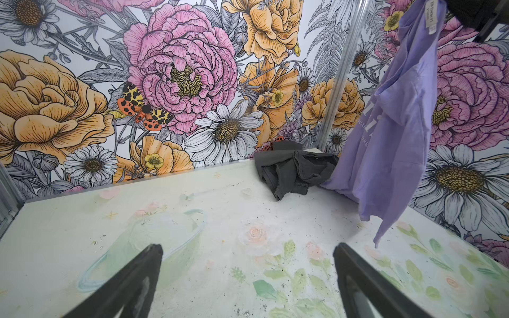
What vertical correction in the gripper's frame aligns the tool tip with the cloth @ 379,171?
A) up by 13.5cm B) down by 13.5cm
B
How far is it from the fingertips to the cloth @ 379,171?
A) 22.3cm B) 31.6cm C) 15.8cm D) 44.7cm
D
